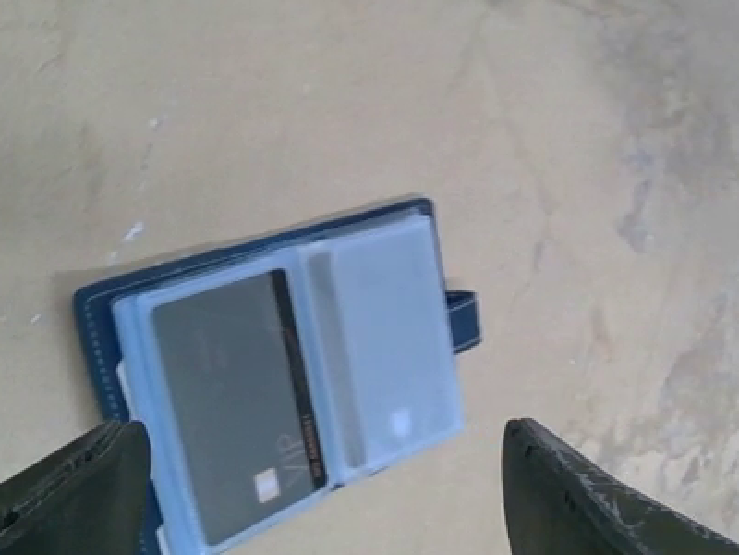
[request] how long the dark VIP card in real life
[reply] 3.3 inches
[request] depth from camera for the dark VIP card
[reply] 10.6 inches
